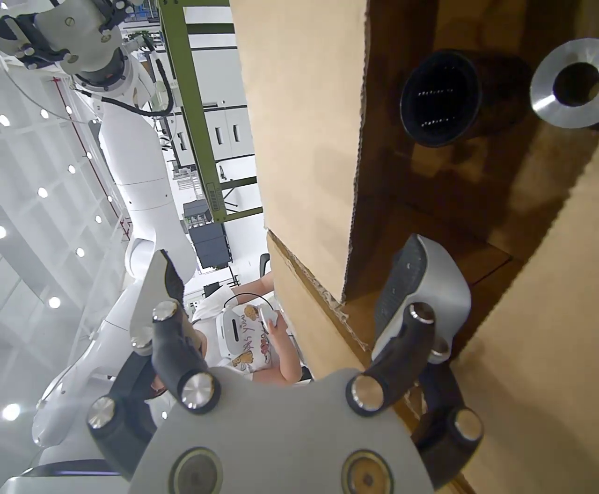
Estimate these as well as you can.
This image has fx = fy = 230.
Quick one: depth of pixel [184, 72]?
54.9 cm

Between pixel [192, 203] and pixel [49, 242], how far is it?
273.8 cm

Distance of pixel [49, 242] from the lens?
393.8 cm

I'm trying to figure out if pixel [416, 454] or pixel [441, 267] is closer to the camera. Which?
Pixel [416, 454]

